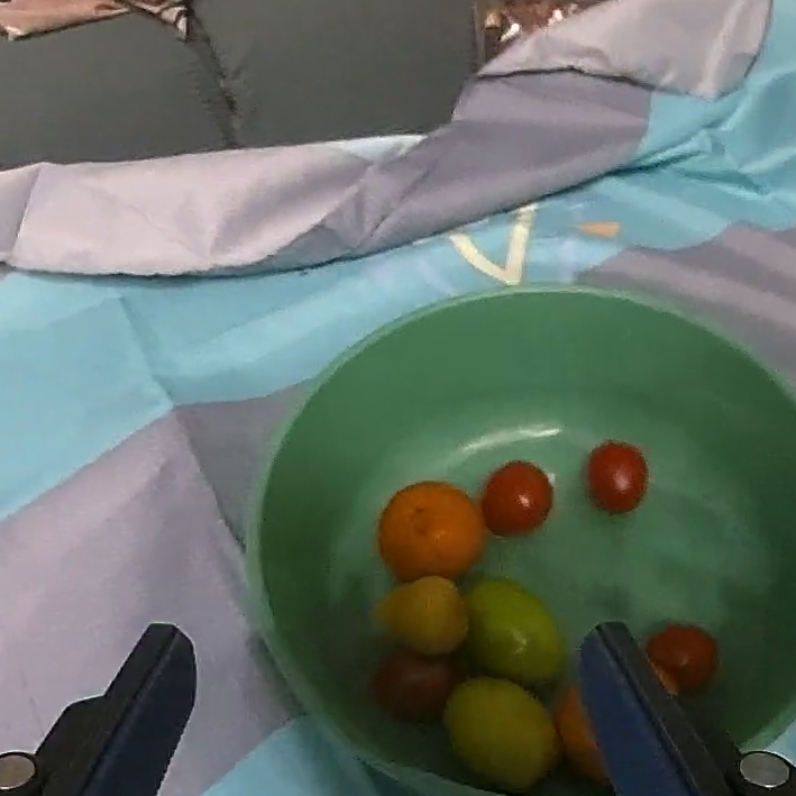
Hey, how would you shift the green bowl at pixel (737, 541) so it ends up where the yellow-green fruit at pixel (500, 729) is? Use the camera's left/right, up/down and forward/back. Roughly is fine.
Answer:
left 109 millimetres, down 53 millimetres, back 52 millimetres
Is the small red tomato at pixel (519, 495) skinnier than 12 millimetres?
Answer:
no
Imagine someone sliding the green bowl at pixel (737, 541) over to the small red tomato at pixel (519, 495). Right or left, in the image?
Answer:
left
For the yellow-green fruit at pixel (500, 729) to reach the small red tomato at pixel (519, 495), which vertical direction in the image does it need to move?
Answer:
up
